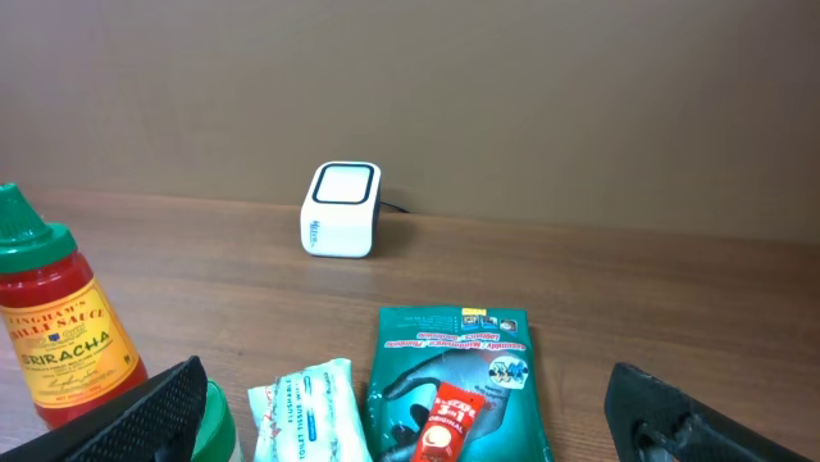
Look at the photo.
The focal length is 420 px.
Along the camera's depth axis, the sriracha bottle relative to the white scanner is closer.
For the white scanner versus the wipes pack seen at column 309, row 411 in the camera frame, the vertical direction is up.
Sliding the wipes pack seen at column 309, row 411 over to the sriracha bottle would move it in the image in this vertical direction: up.
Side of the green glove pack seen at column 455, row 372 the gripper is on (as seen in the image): left
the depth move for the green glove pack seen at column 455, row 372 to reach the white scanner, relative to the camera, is farther
